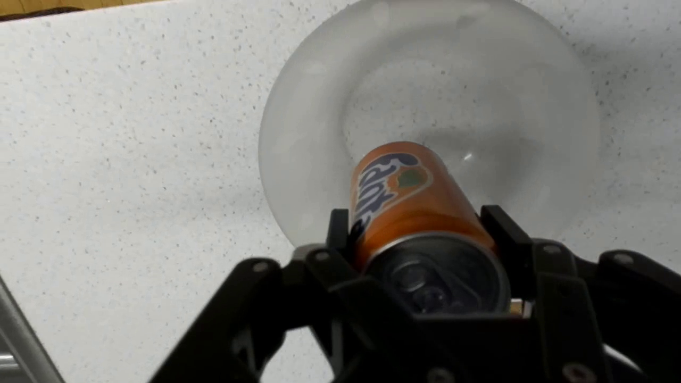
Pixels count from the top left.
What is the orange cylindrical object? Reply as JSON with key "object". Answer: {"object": "Fanta can"}
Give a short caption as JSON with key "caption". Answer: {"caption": "A gripper holds a soda can over a translucent dish on a speckled white counter."}
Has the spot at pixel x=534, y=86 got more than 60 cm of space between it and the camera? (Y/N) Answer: N
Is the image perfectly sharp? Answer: No, it looks somewhat soft and blurry.
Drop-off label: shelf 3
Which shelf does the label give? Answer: The label gives shelf 3.
